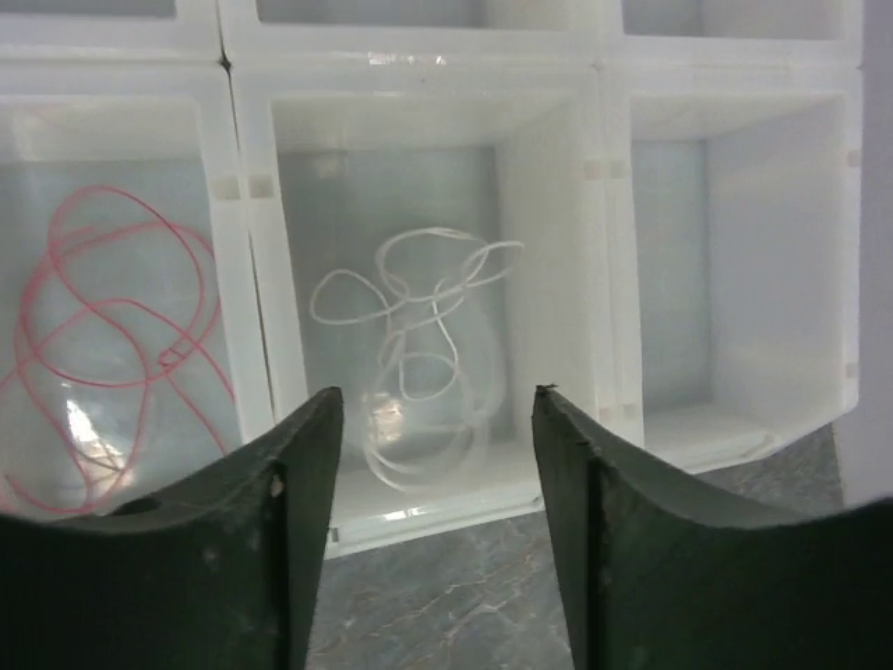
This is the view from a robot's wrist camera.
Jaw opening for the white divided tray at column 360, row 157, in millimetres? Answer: about 119 mm
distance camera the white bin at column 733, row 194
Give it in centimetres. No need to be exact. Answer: about 28 cm
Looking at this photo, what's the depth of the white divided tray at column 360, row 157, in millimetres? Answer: about 241 mm
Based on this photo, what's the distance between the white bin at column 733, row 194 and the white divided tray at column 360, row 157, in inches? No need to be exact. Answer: about 7 in
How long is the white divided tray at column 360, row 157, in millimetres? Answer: about 174 mm
